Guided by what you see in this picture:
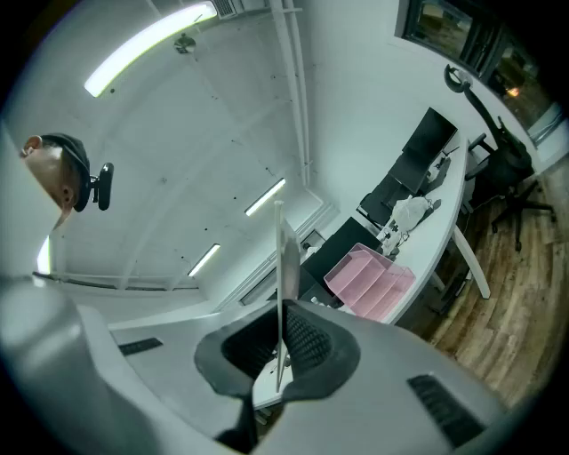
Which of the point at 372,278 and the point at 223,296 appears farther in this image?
the point at 223,296

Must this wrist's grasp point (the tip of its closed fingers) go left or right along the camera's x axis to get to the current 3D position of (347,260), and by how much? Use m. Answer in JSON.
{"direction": "right", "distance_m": 0.385}

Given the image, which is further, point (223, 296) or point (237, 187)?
point (223, 296)

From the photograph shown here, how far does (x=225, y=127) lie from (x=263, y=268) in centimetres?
324.7

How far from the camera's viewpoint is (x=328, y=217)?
3779 millimetres

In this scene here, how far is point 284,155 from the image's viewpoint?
9.849 ft

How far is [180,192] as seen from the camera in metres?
1.862

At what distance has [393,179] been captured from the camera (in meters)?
1.163

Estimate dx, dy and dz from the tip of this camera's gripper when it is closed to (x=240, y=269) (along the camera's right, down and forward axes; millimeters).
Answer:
(-1255, 1131, 3511)

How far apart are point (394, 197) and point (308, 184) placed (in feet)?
9.264

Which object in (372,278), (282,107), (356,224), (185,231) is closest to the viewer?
(372,278)

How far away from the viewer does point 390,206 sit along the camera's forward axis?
101.9cm

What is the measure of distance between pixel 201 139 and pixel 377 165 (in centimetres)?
274.1

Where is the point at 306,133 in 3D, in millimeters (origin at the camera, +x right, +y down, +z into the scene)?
(385, -1717, 2143)

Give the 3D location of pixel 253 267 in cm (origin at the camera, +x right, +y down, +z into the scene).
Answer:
(-86.1, 110.3, 357.4)

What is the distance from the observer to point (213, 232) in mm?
3085

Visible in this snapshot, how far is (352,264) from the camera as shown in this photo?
0.712 metres

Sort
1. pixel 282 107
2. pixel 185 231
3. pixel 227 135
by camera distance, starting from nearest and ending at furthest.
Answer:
pixel 227 135
pixel 282 107
pixel 185 231

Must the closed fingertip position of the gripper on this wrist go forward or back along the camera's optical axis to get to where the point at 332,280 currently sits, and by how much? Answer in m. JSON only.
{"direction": "forward", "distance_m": 0.635}

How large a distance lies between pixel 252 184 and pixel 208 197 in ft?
3.422

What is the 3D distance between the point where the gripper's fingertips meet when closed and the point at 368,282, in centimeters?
53.9

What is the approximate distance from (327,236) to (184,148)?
145.82 inches

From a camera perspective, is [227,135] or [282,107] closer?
[227,135]

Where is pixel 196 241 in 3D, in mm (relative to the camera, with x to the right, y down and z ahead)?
(-2111, 316, 2850)

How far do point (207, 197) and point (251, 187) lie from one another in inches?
40.07

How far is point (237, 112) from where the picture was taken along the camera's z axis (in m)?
1.616

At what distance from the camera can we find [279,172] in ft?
10.793
